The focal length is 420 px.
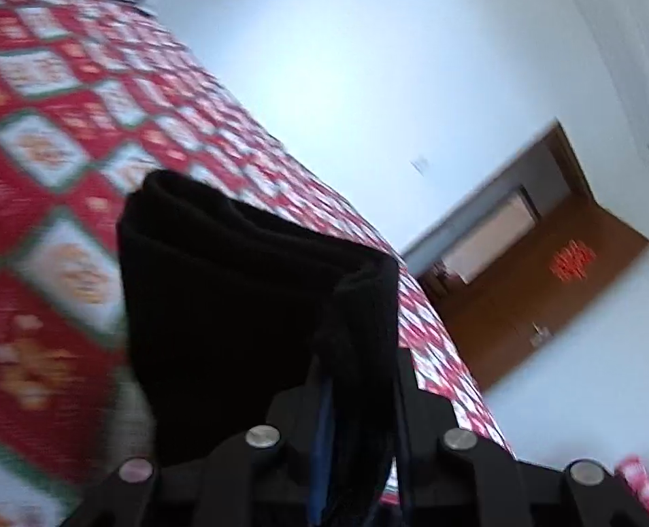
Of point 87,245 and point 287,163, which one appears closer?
point 87,245

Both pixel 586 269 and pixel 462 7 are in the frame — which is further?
pixel 586 269

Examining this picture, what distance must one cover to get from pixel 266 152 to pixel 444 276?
401.6 centimetres

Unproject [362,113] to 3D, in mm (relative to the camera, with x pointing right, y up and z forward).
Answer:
(211, 871, 2311)

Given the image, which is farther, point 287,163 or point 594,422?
point 594,422

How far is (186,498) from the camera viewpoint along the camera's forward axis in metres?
0.066

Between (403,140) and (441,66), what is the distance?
0.516 metres

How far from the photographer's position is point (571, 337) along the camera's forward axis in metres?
2.384

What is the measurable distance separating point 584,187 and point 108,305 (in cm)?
343.6

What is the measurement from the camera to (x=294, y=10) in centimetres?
193.2

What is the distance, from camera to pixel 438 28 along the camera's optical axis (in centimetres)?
209.3

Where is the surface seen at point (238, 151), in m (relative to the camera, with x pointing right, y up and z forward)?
(-0.180, 0.230, 0.827)

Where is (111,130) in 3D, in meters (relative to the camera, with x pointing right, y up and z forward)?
(-0.244, 0.147, 0.412)

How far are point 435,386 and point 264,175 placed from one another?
0.561 metres

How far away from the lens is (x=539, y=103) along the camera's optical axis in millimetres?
2408

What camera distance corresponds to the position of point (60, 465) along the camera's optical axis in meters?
0.145

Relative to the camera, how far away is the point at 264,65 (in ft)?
6.783

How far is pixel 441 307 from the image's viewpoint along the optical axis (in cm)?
338.4

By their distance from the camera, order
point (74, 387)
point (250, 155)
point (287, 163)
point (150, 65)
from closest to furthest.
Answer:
1. point (74, 387)
2. point (150, 65)
3. point (250, 155)
4. point (287, 163)

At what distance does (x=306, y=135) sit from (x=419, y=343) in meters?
1.716

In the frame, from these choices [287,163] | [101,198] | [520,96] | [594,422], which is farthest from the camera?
[520,96]

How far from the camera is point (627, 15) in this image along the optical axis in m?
1.673

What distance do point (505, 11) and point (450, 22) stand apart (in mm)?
405
